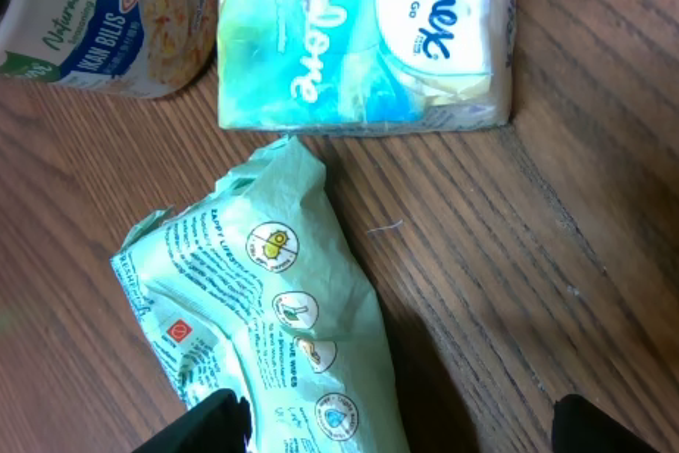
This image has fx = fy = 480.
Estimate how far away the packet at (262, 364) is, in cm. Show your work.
Real span: about 6.7 cm
Edge pixels: (184, 401), (380, 309)
Apparent span = sqrt((380 - 184)^2 + (401 - 309)^2) = 217 px
Distance = focal length * real span / apparent span = 480 * 6.7 / 217 = 14.8 cm
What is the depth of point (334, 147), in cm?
14.6
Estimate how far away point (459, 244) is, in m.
0.132
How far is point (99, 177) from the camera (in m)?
0.196
